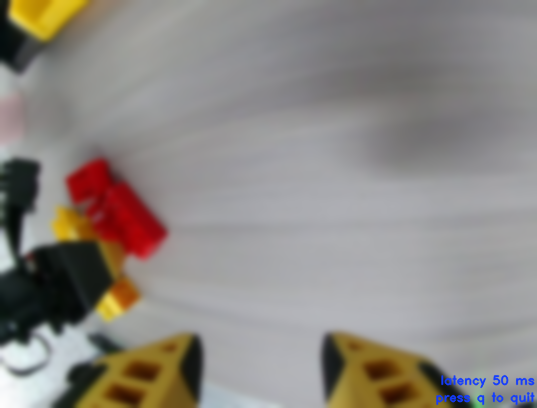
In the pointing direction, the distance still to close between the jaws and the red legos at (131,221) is 126 mm.
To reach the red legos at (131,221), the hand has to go left.
